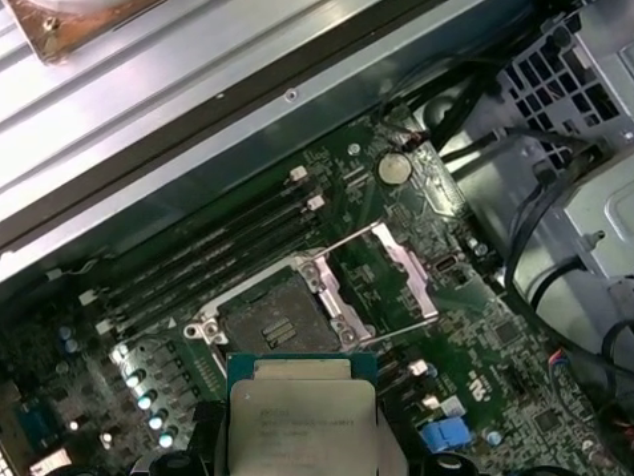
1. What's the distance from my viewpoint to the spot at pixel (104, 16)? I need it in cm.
33.6 cm
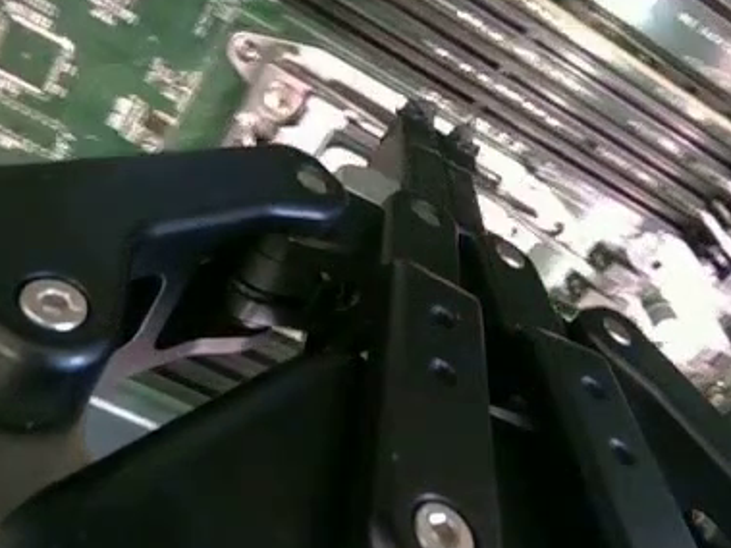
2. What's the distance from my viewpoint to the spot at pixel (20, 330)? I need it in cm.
6.8 cm
